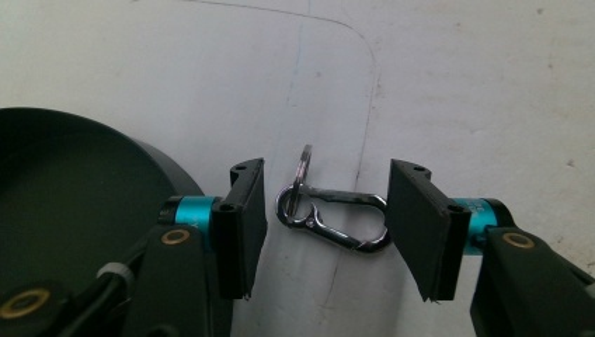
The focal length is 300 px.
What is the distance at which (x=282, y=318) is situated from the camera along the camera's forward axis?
0.387 feet

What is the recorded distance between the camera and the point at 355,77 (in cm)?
13.5

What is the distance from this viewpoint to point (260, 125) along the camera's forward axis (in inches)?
5.33

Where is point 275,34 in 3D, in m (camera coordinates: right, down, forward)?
(-0.010, -0.063, 0.144)

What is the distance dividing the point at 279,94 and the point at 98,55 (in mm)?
97

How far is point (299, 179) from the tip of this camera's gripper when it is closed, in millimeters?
16

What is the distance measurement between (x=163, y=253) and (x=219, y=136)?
0.270 feet

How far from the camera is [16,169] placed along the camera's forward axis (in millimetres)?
141

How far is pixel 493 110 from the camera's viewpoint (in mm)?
126

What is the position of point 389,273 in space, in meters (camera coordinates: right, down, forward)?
(0.036, 0.041, 0.117)

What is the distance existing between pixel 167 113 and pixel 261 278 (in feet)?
0.28

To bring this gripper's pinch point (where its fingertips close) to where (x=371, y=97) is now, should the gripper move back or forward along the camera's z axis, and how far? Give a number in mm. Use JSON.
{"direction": "forward", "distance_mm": 20}

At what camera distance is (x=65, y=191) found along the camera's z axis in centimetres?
13.8

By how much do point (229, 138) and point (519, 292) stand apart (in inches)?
4.47

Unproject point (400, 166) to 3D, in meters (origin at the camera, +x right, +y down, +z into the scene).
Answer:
(0.031, 0.000, 0.091)

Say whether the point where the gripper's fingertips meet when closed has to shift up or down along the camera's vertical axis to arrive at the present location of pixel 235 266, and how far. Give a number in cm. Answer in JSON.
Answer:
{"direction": "down", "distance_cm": 1.7}

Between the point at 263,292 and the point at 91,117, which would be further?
the point at 91,117

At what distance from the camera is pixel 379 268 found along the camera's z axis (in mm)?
118

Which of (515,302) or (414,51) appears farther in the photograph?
(414,51)

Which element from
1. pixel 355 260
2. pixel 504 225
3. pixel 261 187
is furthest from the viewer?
pixel 355 260

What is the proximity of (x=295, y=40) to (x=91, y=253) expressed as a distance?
0.434 ft

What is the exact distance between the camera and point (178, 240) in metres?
0.06

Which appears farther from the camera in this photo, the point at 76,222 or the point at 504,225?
the point at 76,222

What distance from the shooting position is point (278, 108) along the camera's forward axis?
13.6 centimetres

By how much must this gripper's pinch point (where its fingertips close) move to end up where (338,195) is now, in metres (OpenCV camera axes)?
(0.006, 0.005, 0.009)

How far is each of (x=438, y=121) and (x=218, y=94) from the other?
0.10 metres

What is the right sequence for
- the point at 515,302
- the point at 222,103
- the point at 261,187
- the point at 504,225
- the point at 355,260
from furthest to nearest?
the point at 222,103 → the point at 355,260 → the point at 261,187 → the point at 504,225 → the point at 515,302
